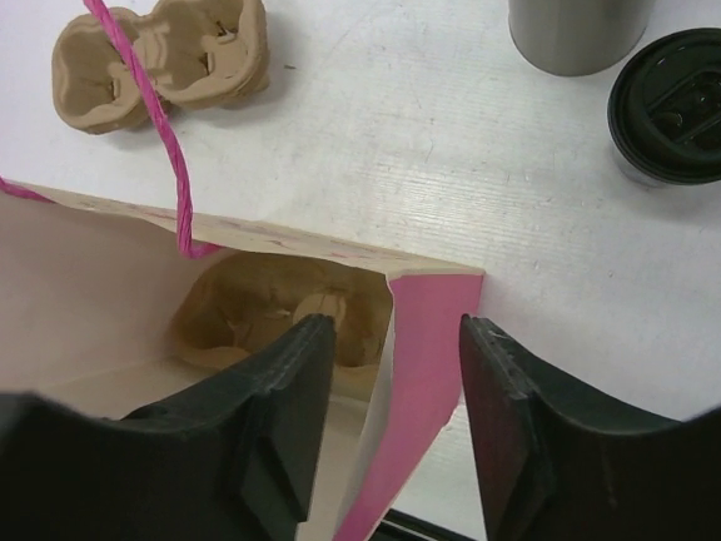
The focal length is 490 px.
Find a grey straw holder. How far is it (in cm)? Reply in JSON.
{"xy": [582, 4], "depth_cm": 28.3}
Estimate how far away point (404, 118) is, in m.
0.419
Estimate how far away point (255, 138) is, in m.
0.455
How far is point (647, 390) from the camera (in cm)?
35.3
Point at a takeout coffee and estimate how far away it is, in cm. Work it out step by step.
Pixel: (700, 104)
Edge pixels: (699, 29), (699, 184)
Span in the image = 184 - 29 = 155 px
Real span ~ 8.5 cm
Distance from the camera = focal length * real span / span in the image = 490 * 8.5 / 155 = 26.9 cm
